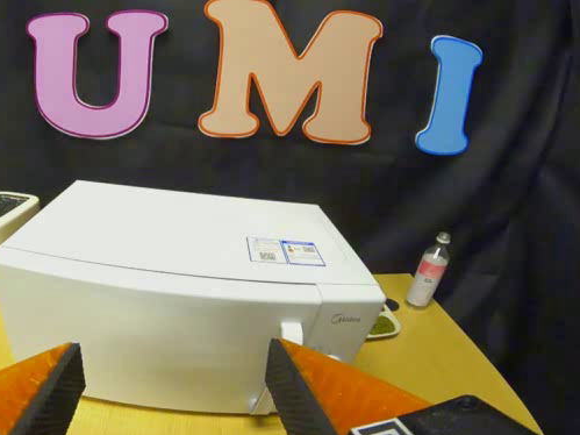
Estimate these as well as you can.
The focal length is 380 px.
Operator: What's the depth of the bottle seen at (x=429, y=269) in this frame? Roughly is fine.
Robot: Approx. 27 inches
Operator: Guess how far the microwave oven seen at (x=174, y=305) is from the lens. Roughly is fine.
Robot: Approx. 12 inches
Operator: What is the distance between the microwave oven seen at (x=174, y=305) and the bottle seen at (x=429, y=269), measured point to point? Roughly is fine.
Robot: Approx. 21 inches
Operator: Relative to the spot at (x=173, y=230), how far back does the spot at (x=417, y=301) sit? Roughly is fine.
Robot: Approx. 12 inches
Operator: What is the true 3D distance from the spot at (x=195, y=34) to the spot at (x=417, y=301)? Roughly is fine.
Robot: Approx. 28 inches
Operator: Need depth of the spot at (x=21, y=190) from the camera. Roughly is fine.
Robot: Approx. 25 inches
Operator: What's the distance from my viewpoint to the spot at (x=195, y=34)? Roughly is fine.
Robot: Approx. 24 inches
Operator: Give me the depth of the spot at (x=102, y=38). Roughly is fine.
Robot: Approx. 23 inches
